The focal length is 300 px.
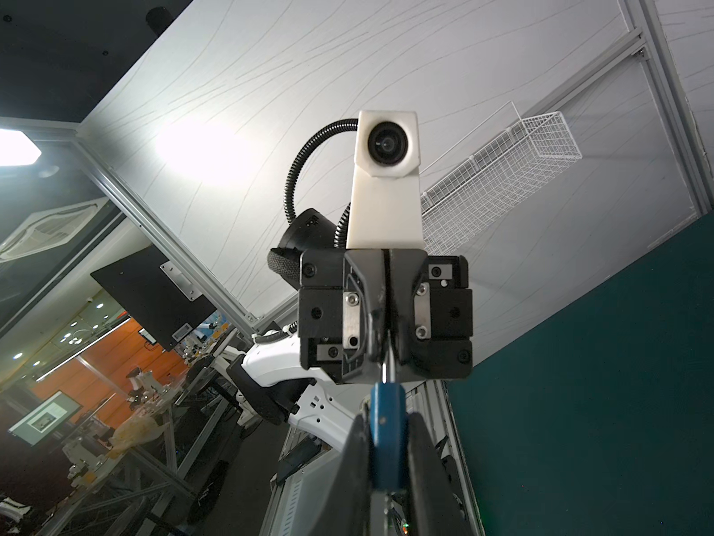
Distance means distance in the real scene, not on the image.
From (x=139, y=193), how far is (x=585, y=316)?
1.009 m

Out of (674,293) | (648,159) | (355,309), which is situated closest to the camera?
(355,309)

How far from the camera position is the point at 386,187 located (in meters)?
0.176

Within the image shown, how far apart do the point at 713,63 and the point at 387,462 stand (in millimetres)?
795

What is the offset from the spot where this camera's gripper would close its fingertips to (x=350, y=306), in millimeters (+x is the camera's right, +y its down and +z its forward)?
(-12, -29, 69)

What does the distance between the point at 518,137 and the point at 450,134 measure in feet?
0.456

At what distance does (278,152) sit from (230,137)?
0.101m

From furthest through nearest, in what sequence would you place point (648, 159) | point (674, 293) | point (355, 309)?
point (648, 159) → point (674, 293) → point (355, 309)

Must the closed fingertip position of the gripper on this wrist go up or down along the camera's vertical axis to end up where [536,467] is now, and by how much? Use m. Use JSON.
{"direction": "down", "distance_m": 0.260}

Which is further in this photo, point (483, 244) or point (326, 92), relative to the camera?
point (483, 244)

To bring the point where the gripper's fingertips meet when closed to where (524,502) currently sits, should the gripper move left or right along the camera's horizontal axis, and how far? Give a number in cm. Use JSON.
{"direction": "right", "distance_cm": 25.1}

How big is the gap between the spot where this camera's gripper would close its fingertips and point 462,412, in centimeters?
65.9

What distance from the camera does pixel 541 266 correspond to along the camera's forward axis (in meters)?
0.675

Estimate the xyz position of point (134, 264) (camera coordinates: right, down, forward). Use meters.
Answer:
(-0.522, -0.011, 0.779)

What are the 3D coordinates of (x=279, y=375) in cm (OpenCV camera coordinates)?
(-10.4, 13.8, 43.5)

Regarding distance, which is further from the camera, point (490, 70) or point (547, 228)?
point (547, 228)

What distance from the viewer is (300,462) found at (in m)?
0.926

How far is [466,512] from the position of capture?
19.71 inches

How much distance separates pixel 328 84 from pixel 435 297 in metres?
0.568

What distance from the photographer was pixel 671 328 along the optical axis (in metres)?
0.472

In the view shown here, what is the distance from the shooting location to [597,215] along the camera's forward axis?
2.054 ft

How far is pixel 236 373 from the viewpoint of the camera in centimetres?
45.7

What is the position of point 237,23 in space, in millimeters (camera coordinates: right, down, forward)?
(-224, -438, 590)

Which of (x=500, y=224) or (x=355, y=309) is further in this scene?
(x=500, y=224)

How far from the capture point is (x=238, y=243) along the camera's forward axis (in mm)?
730

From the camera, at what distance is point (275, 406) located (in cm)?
47.4

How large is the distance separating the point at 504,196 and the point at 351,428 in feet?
2.124
